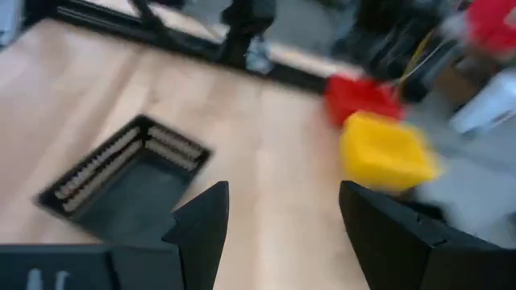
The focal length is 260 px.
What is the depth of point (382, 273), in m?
0.076
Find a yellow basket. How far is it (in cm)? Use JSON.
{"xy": [393, 165], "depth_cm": 42.6}
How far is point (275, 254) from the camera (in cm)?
33.4
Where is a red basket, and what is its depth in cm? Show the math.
Location: (353, 96)
Edge pixels: (325, 102), (395, 94)
Size in the image = √((395 − 325)² + (102 − 94)²) = 70 px
True size ≈ 16.6 cm
Depth = focal length × true size / size in the image = 260 × 16.6 / 70 = 61.7 cm
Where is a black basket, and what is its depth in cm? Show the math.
Location: (115, 196)
Edge pixels: (94, 234), (154, 121)
Size in the image = √((154 − 94)² + (234 − 121)²) = 128 px
True size ≈ 14.6 cm
Depth = focal length × true size / size in the image = 260 × 14.6 / 128 = 29.7 cm
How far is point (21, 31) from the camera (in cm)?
43.0
